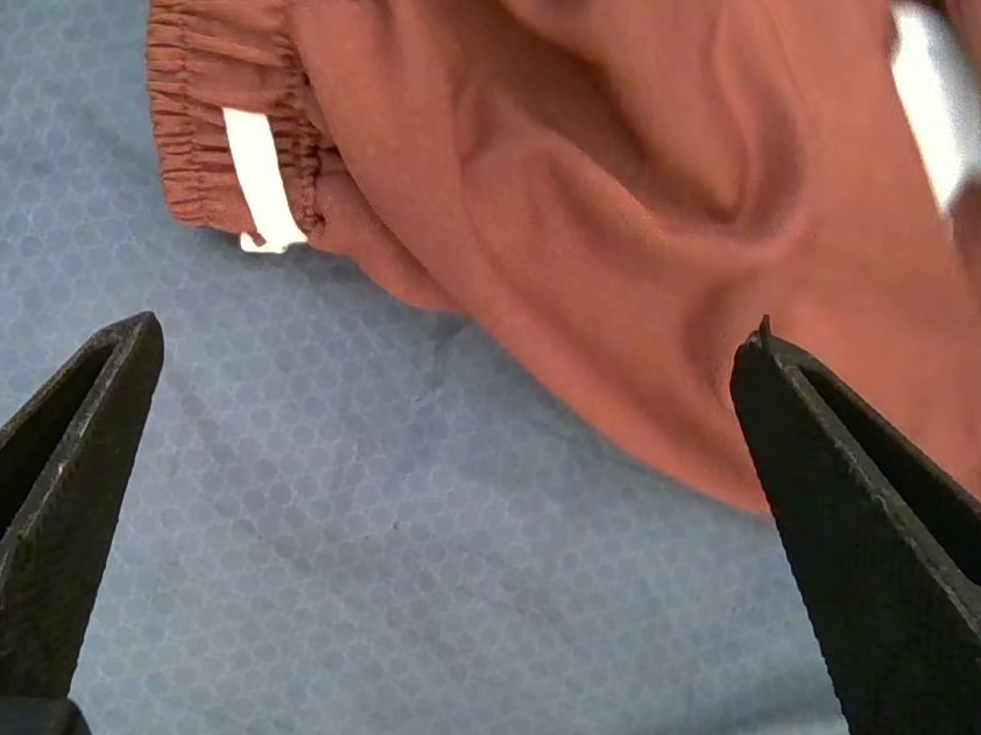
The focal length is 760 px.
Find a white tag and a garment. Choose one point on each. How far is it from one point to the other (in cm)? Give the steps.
White tag: at (249, 132), depth ≈ 17.9 cm
Garment: at (597, 143), depth ≈ 19.5 cm
Offset in the image plane ≈ 8.7 cm
Depth offset = 19.5 - 17.9 = 1.6 cm
Total distance = √(offset in the image plane² + depth offset²) = √(8.7² + 1.6²) = 8.8 cm
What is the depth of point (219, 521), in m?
0.216
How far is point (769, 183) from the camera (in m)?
0.199
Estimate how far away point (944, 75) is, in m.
0.230
